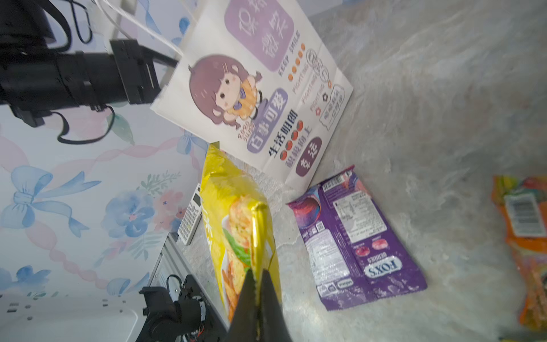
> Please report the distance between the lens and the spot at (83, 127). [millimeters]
477 millimeters.
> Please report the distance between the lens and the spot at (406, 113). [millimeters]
293 millimeters.
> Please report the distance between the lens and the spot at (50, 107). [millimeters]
225 millimeters.
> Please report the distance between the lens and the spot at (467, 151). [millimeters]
235 millimeters.
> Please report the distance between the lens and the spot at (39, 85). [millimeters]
206 millimeters.
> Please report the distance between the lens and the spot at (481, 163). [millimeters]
224 millimeters.
